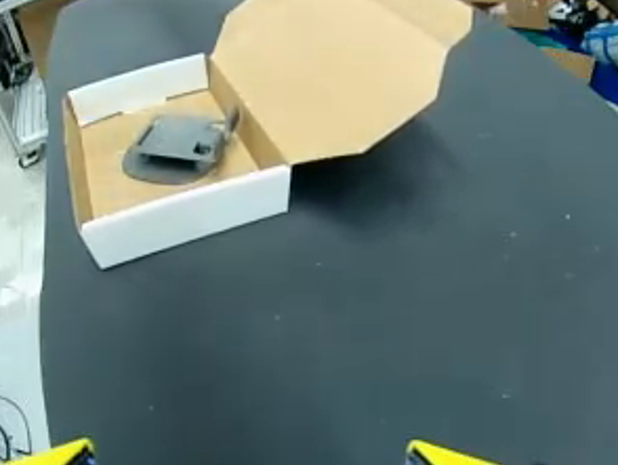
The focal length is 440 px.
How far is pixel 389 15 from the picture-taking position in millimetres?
317

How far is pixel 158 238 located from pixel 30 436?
2.683 ft

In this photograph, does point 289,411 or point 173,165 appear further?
point 173,165

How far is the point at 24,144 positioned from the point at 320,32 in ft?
5.185

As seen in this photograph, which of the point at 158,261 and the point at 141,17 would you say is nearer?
the point at 158,261

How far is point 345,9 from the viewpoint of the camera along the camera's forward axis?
13.49 inches

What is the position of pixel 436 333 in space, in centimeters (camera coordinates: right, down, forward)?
(8.1, 6.1, 26.4)

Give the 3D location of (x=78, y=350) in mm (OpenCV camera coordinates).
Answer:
(-143, 72, 242)

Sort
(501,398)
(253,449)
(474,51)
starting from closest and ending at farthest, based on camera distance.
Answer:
1. (253,449)
2. (501,398)
3. (474,51)

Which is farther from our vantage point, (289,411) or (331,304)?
(331,304)

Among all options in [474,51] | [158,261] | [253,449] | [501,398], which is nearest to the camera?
[253,449]

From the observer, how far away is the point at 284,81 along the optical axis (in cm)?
34.2

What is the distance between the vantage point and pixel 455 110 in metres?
0.434

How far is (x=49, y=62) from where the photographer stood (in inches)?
20.30

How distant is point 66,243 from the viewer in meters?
0.299

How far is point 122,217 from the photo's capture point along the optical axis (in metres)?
0.258

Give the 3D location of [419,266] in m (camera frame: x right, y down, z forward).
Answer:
(0.076, 0.022, 0.298)

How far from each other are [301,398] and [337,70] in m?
0.232

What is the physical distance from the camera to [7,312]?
1.072 m

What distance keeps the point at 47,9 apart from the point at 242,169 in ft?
4.975

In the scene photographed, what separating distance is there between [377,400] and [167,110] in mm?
327

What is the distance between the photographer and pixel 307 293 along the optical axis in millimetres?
279

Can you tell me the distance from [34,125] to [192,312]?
1699 mm
